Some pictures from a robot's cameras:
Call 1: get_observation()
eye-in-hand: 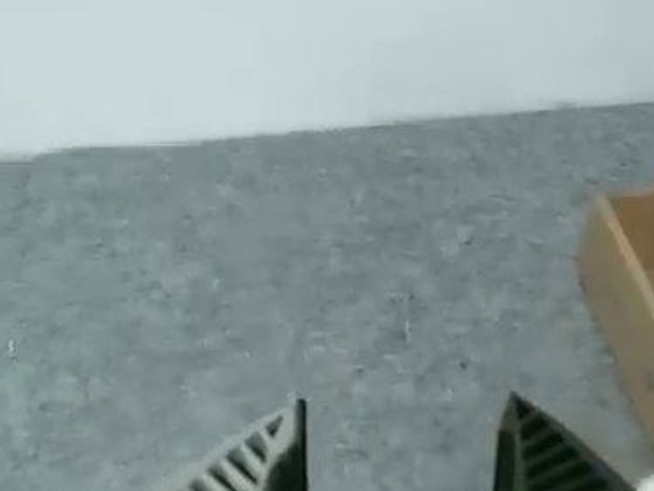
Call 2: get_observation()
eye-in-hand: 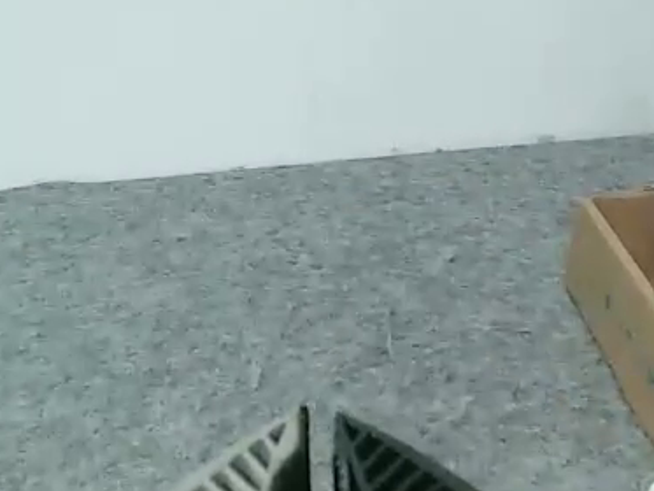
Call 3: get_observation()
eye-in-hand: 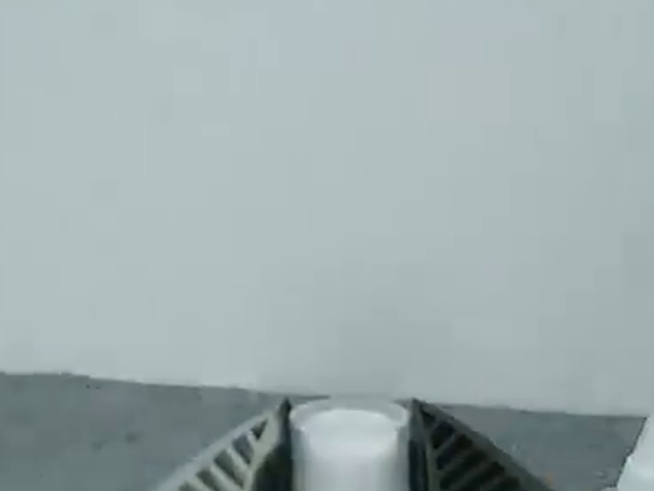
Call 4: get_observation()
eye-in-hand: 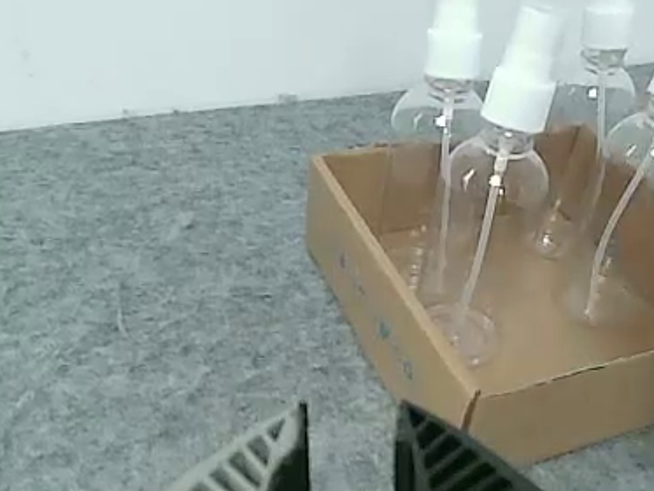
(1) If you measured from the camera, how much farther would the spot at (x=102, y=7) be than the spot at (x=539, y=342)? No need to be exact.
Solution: 103 mm
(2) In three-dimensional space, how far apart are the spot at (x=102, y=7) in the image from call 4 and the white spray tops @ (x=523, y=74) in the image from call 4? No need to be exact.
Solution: 274 mm
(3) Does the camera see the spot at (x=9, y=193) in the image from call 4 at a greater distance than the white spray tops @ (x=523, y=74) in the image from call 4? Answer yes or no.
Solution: Yes
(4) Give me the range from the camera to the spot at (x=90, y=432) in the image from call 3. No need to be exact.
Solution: 508 mm
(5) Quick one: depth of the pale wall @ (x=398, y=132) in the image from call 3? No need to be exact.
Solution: 485 mm
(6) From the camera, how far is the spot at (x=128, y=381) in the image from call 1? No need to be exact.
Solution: 371 mm
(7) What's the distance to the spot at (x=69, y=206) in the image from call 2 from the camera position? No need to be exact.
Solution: 471 mm
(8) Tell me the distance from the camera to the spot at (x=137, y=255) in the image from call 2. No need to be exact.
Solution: 428 mm
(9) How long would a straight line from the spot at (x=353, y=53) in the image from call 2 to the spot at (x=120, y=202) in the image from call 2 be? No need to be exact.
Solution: 161 mm
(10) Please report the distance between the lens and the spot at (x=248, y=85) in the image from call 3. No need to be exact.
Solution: 469 mm
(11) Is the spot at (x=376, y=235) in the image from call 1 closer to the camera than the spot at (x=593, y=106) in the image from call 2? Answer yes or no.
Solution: Yes
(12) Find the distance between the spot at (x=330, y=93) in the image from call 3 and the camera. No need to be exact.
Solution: 473 mm
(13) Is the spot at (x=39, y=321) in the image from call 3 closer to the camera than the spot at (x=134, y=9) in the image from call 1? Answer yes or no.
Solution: No
